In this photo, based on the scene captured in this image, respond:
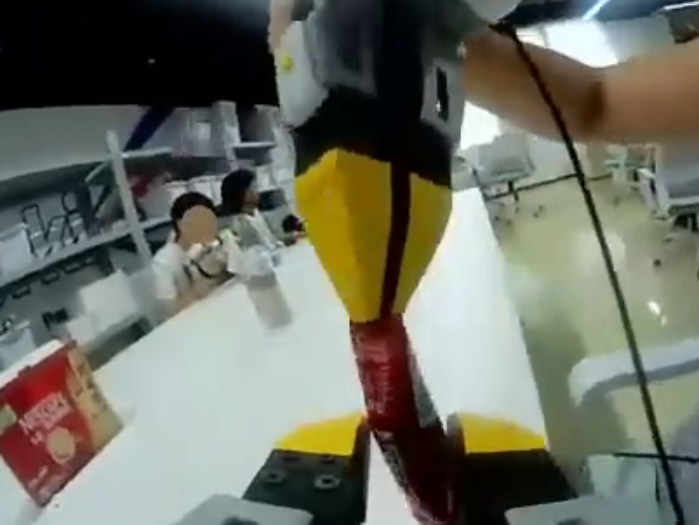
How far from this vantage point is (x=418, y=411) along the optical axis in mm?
101

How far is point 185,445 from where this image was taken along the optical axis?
40.6 cm

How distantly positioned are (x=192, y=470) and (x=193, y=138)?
3.412 meters

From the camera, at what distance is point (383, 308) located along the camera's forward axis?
10.9 centimetres

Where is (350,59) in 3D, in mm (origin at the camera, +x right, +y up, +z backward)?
(-2, 66, -108)

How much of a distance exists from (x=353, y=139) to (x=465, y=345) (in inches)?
14.47

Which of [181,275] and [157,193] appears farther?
[157,193]

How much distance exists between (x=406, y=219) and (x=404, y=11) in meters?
0.092

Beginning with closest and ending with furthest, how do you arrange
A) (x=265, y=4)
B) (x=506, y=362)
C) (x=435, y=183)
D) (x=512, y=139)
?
(x=435, y=183)
(x=506, y=362)
(x=265, y=4)
(x=512, y=139)

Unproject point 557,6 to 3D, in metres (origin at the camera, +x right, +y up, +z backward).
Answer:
(2.502, 3.349, -3.296)

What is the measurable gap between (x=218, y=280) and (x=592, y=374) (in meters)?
1.520

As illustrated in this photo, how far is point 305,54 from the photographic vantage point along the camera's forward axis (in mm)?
104

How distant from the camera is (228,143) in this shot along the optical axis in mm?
3576

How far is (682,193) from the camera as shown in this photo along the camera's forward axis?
117.7 cm

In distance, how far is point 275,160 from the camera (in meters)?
4.518

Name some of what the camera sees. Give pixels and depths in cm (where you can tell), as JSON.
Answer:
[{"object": "red coffee box", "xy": [42, 416]}, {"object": "bottle", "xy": [268, 296], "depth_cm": 75.3}, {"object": "long white table", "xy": [207, 400], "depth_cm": 52.1}, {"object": "slim red coffee pouch", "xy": [399, 409], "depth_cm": 10.0}]

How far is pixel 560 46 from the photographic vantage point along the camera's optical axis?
3721 mm
